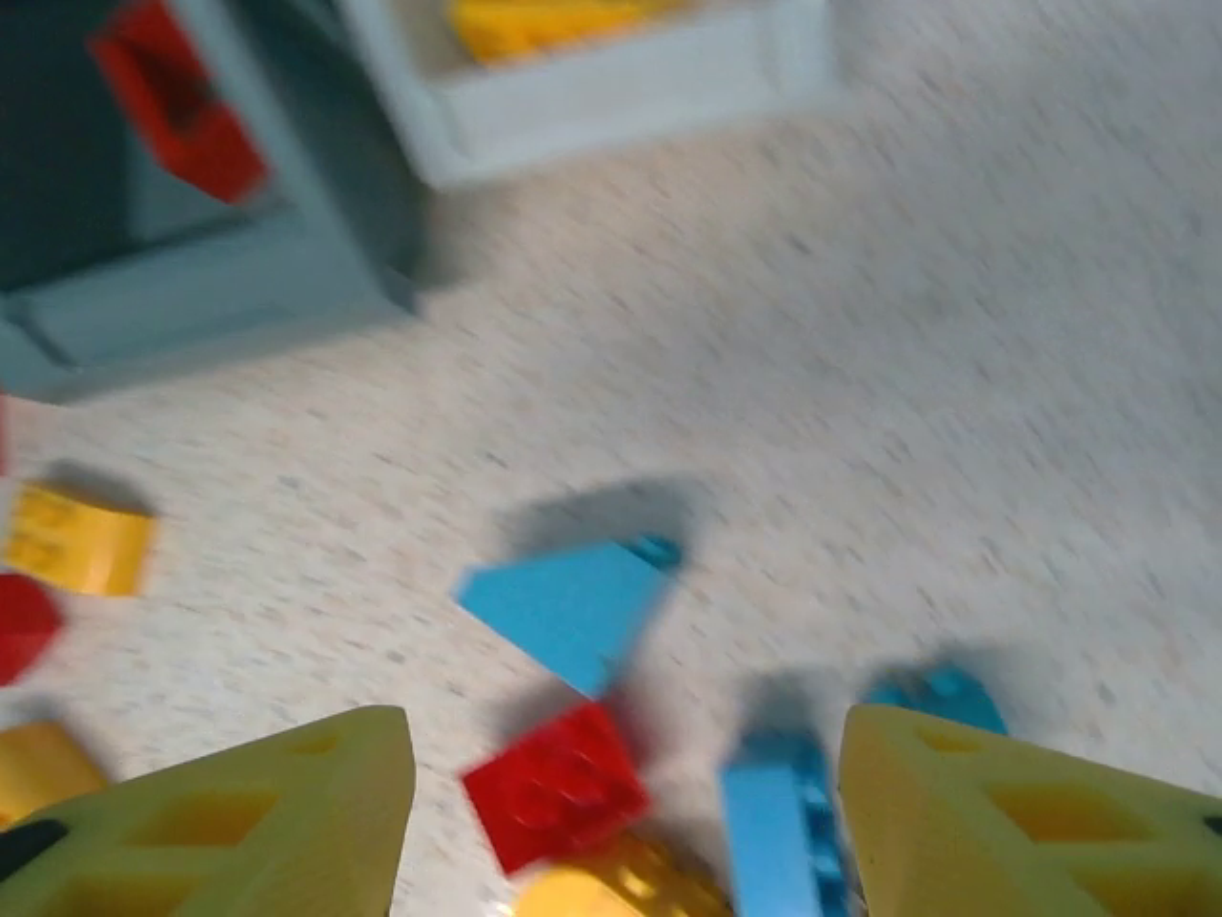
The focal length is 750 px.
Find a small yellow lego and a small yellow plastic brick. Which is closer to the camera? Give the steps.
Small yellow lego: pixel (631, 877), depth ≈ 18.8 cm
Small yellow plastic brick: pixel (69, 543), depth ≈ 27.2 cm
Depths: 18.8 < 27.2
Closer to the camera: small yellow lego
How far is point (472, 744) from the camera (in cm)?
23.5
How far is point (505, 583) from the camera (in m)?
0.203
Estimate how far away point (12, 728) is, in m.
0.274
